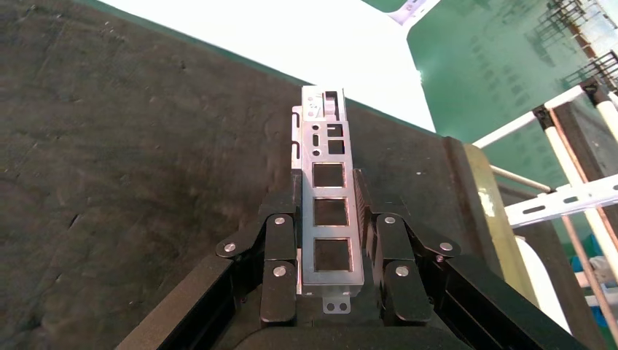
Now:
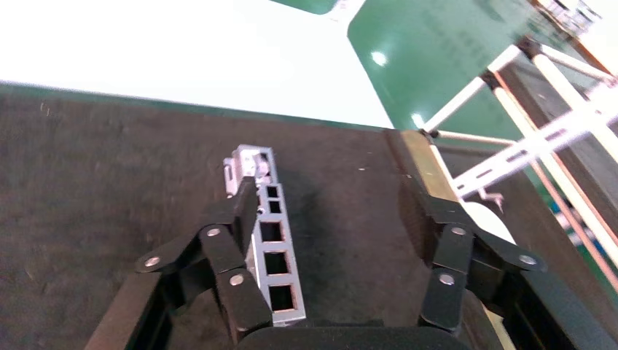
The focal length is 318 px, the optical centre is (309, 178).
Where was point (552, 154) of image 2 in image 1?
[598, 209]
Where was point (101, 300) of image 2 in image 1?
[131, 247]
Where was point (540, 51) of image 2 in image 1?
[607, 97]
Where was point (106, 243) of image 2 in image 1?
[147, 185]
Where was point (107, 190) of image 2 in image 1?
[158, 128]
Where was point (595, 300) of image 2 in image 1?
out of view
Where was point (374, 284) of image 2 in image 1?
hidden
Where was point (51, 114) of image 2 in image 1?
[114, 34]
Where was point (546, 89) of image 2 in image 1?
[601, 138]
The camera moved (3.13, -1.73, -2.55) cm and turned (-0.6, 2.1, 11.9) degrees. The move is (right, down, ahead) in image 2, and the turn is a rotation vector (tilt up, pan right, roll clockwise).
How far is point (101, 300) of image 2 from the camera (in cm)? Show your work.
In image 1: (131, 247)
Lens distortion: small
Corrected for the turn = (131, 247) rotated by (0.6, -2.1, -11.9) degrees = (134, 282)
Shift in x = 134 - 101 = 33 px
Pixels from centre = 134 - 309 = -175 px
Depth = (focal length * move right - pixels from centre * move ahead) / shift = (318 * 3.13 - (-175) * (-2.55)) / 33 = (995.34 - 446.25) / 33 = 549.09 / 33 = 16.6 cm
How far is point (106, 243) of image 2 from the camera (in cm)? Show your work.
In image 1: (147, 185)
Lens distortion: small
Corrected for the turn = (147, 185) rotated by (0.6, -2.1, -11.9) degrees = (137, 217)
Shift in x = 137 - 106 = 31 px
Pixels from centre = 137 - 309 = -172 px
Depth = (focal length * move right - pixels from centre * move ahead) / shift = (318 * 3.13 - (-172) * (-2.55)) / 31 = (995.34 - 438.6) / 31 = 556.74 / 31 = 18.0 cm
